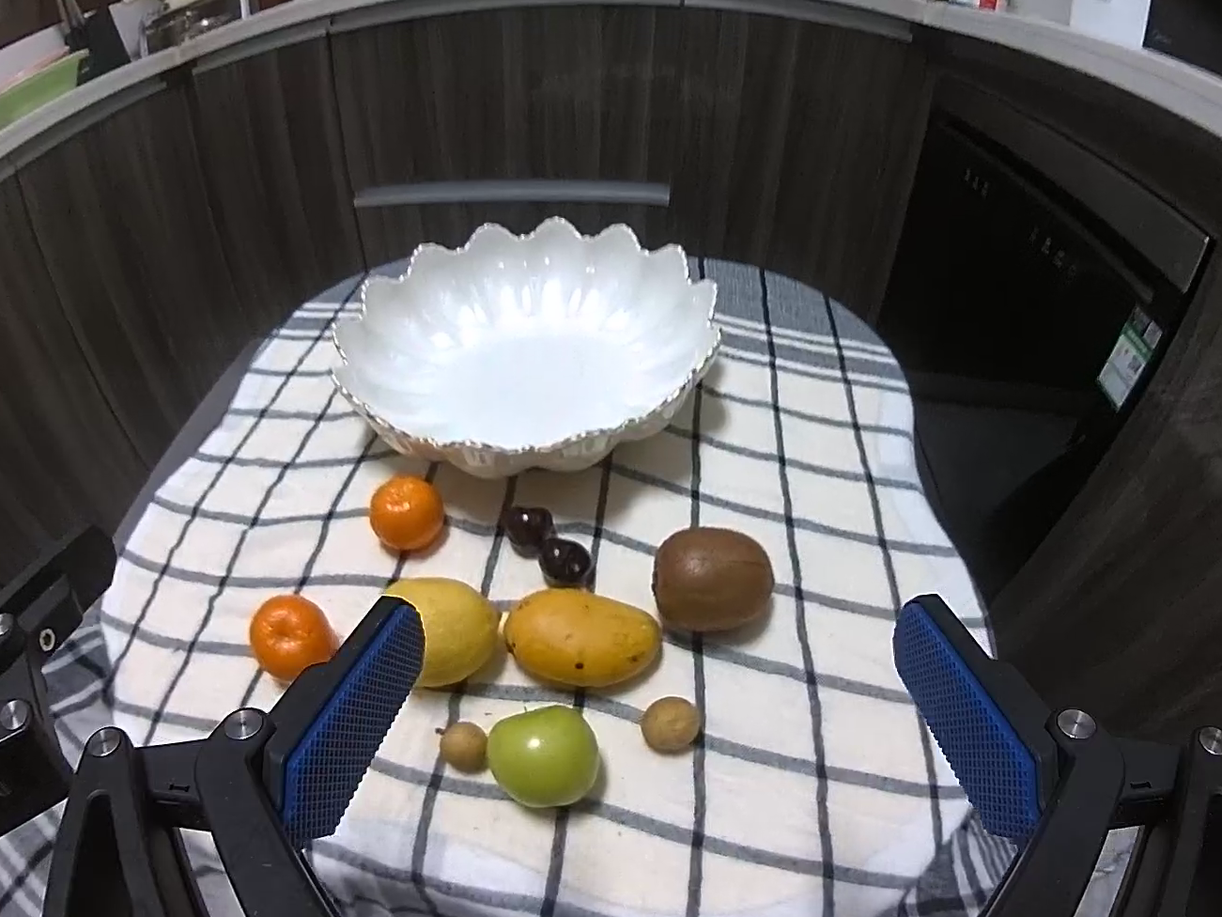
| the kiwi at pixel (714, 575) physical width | 0.061 m |
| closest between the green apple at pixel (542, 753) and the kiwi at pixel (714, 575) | the green apple |
